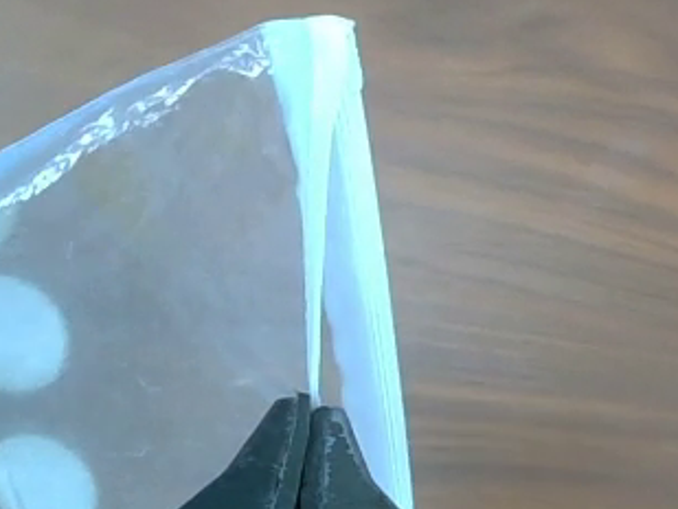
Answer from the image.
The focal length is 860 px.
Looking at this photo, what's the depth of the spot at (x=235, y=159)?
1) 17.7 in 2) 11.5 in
2) 11.5 in

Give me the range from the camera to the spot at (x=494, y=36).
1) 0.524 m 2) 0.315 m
2) 0.315 m

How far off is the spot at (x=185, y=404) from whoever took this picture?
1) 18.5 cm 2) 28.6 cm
2) 28.6 cm

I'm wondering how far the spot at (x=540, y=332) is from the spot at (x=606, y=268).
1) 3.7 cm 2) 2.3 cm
1) 3.7 cm

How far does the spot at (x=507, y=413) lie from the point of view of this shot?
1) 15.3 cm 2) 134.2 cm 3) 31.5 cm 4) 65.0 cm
3) 31.5 cm

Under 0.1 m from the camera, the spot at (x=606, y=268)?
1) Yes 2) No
2) No

